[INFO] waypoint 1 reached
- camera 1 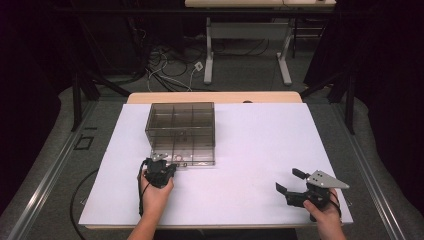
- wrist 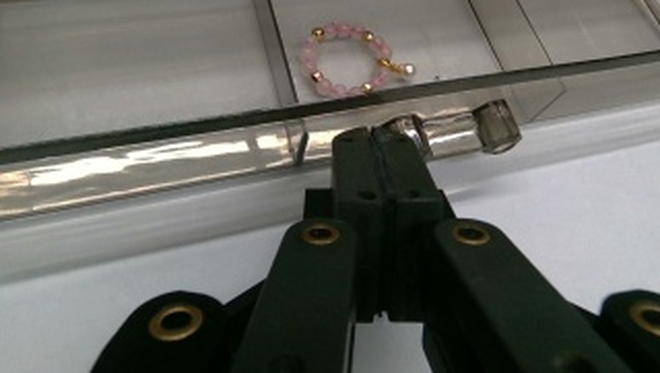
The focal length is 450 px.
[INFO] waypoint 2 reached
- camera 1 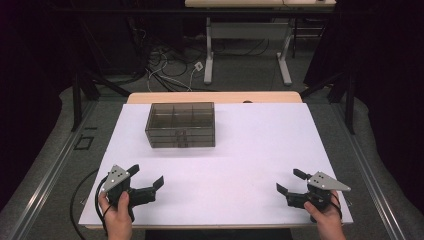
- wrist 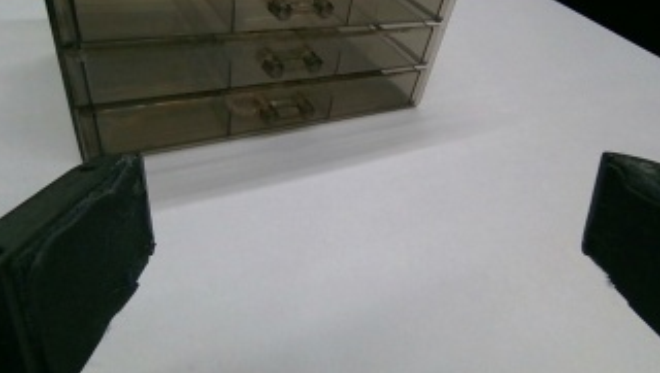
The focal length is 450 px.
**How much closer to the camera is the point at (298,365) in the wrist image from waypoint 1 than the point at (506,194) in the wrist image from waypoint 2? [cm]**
23.8

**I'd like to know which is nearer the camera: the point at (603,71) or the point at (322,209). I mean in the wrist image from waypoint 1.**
point at (322,209)

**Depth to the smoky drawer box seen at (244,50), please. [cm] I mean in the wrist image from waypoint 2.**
24.2

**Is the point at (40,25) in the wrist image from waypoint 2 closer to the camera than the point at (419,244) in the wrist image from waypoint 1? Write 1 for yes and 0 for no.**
0

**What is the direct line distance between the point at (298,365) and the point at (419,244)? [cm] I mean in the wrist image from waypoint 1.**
3.3

